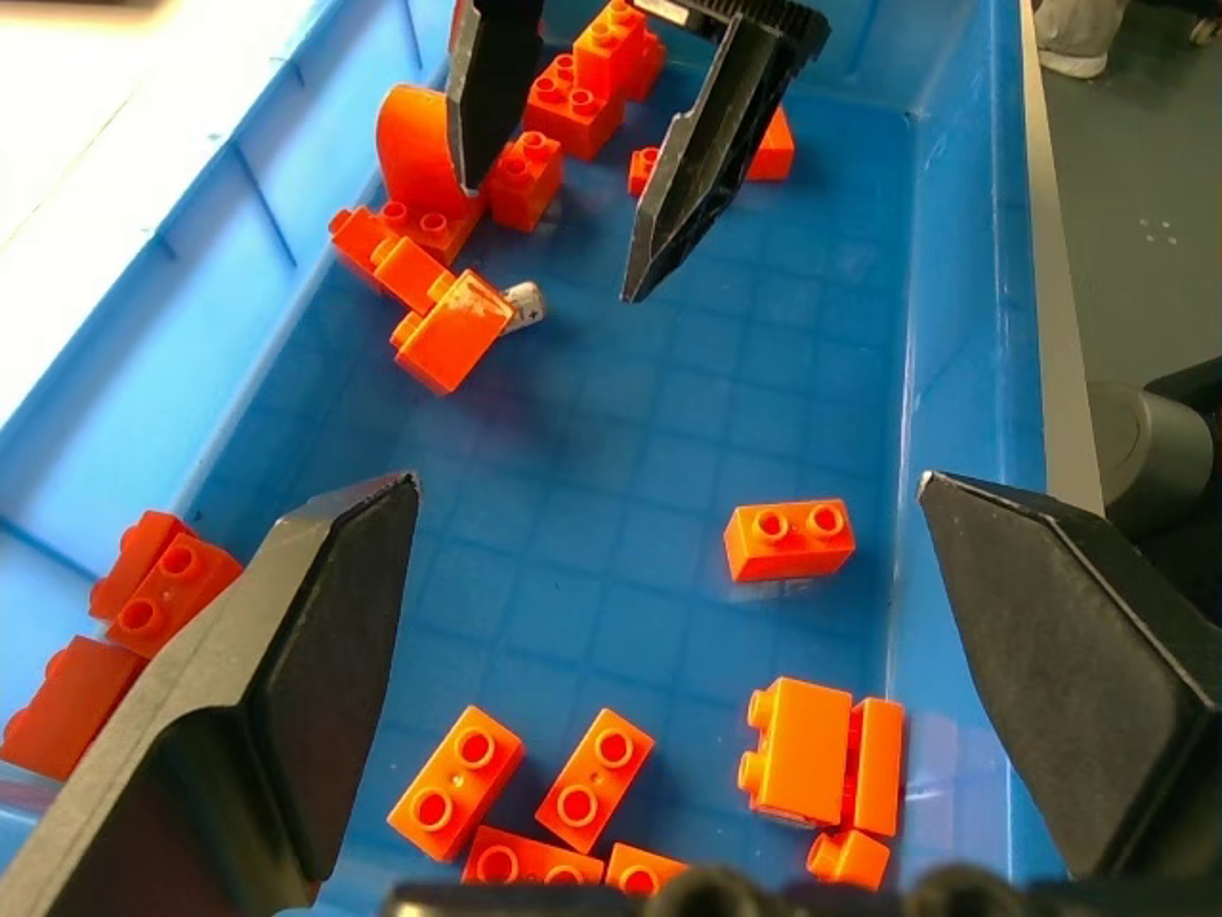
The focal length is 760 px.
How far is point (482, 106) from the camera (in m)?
0.214
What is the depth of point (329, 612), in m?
0.073
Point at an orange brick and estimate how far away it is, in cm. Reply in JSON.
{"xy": [600, 772], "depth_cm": 16.7}
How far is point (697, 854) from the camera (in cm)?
17.2
